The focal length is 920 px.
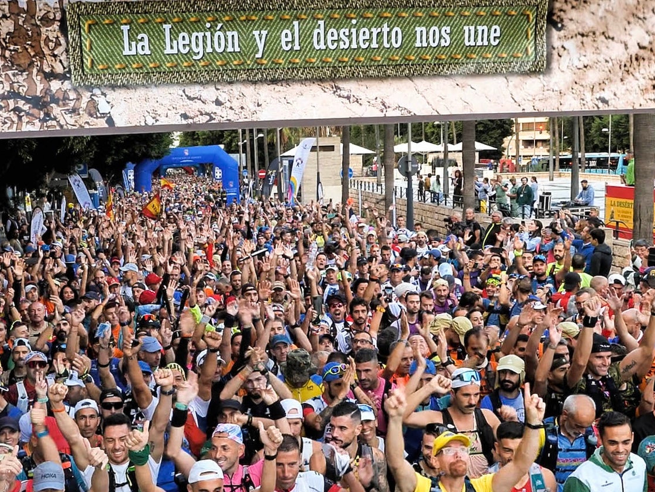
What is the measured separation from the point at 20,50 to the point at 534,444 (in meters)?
5.39

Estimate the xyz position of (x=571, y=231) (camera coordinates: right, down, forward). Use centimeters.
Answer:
(424, -25, 1603)

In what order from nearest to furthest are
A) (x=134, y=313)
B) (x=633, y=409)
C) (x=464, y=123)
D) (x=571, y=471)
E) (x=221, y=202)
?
(x=571, y=471), (x=633, y=409), (x=134, y=313), (x=464, y=123), (x=221, y=202)

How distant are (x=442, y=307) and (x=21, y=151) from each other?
38.9 feet

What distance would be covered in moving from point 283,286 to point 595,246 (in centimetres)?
473

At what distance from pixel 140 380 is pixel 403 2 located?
12.8ft

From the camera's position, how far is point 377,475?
5.56 metres

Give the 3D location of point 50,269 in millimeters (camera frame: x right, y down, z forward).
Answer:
(-4119, 343, 13682)

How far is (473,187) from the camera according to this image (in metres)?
25.1

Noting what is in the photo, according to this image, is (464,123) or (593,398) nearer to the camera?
(593,398)

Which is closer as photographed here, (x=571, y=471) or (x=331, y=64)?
(x=571, y=471)

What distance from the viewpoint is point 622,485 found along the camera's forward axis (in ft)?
17.3

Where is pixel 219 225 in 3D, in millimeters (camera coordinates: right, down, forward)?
(-2750, -526, 23361)

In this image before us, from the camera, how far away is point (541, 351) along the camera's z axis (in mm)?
7952

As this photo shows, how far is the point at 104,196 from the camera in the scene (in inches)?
1517

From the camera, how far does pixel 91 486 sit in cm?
546

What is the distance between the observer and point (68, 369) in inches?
291

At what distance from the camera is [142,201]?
43881mm

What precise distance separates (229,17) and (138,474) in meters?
4.21

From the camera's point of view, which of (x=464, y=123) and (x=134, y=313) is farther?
(x=464, y=123)

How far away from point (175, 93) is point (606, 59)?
12.7ft

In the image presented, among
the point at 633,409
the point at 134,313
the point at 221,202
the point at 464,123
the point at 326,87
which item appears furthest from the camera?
the point at 221,202

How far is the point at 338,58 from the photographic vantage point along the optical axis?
8.12 metres
